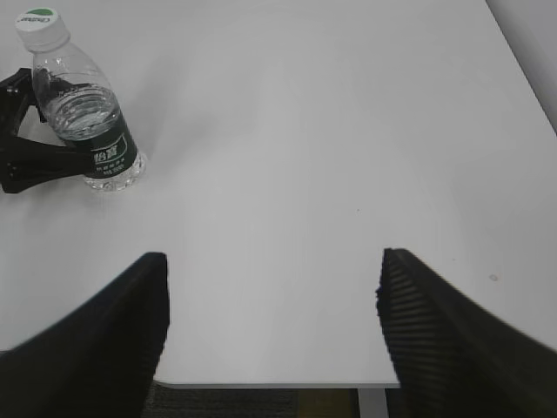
the bottle sideways correction: left 15.7 cm
the white cap lateral side relative to the gripper: left
Vertical direction from the gripper axis to the white cap in wrist view: up
